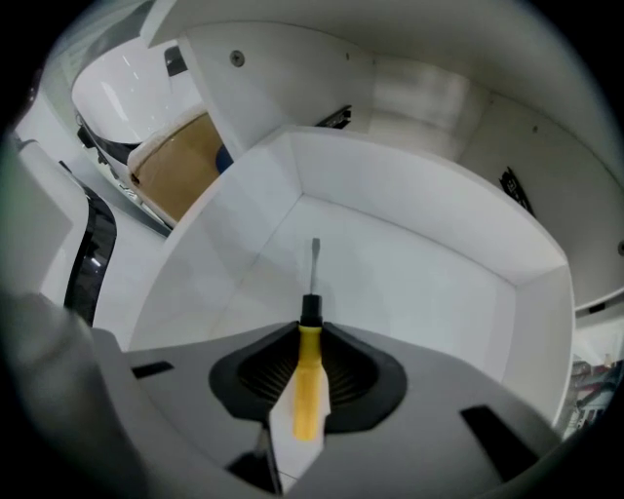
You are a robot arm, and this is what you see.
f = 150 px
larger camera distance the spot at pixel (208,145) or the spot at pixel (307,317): spot at pixel (208,145)
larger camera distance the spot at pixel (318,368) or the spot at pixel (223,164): spot at pixel (223,164)
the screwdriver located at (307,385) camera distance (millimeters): 90
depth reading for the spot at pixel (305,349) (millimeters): 96
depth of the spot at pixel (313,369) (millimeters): 94
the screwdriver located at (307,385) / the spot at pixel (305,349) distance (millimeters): 33
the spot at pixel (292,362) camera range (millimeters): 92
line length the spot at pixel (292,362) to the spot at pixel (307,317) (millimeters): 37
